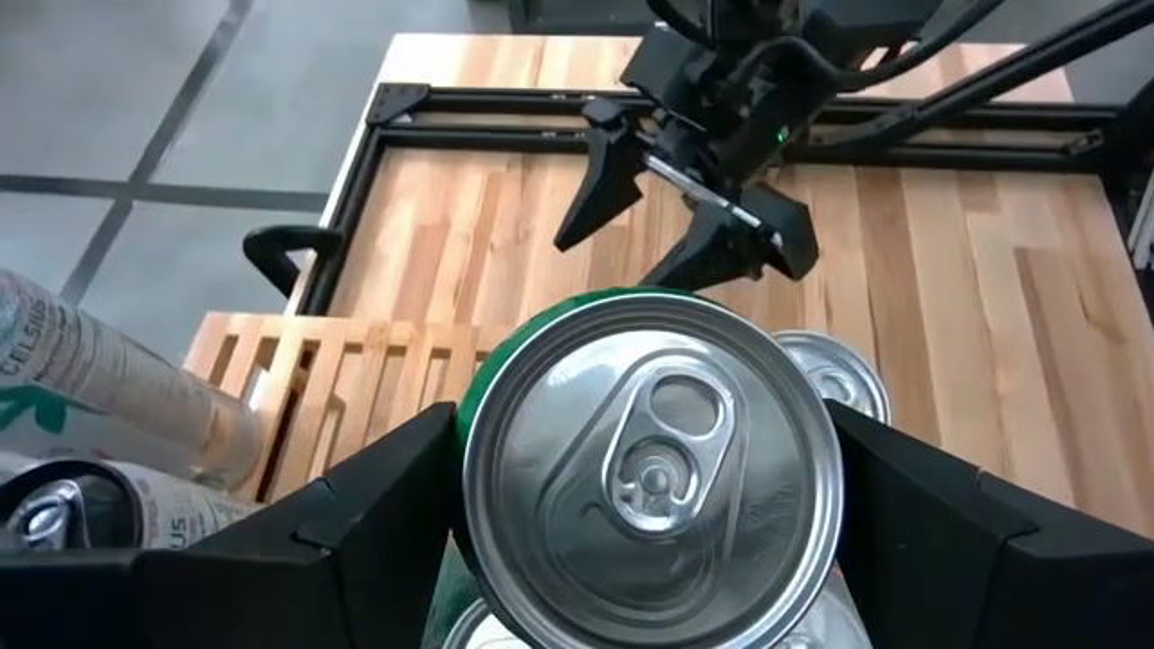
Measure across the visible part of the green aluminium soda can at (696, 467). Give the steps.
Actual size ≈ 5.8 cm
Edges: (463, 466), (840, 469)
Size in pixels = sqrt((840 - 463)^2 + (469 - 466)^2) = 377 px
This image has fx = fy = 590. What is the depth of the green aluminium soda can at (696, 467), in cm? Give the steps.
Depth = focal length * actual size / size in pixels = 590 * 5.8 / 377 = 9.1 cm
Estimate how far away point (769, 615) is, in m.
0.085
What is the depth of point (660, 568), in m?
0.088
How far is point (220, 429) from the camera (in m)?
0.281
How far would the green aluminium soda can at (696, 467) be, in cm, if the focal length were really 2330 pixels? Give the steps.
Depth = focal length * actual size / size in pixels = 2330 * 5.8 / 377 = 35.8 cm
